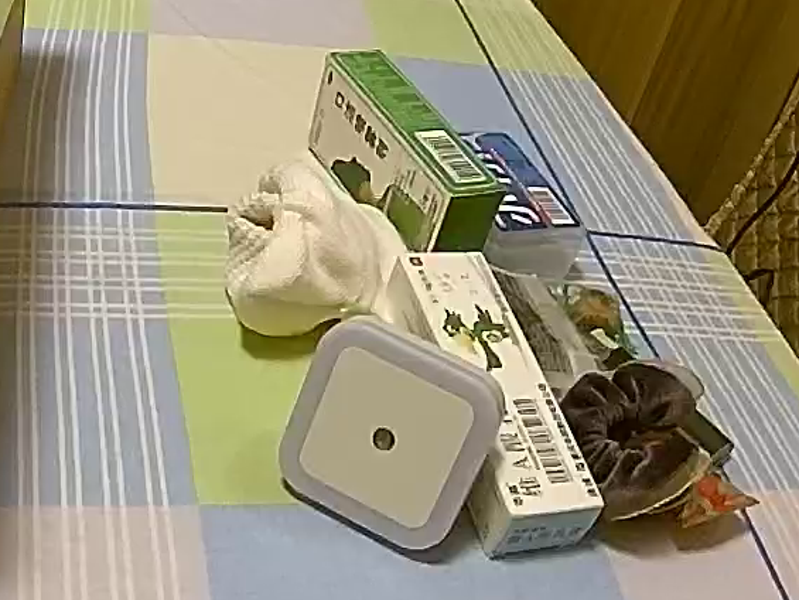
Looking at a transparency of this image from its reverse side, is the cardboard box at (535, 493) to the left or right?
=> Left
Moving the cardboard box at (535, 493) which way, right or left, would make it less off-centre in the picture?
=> Left
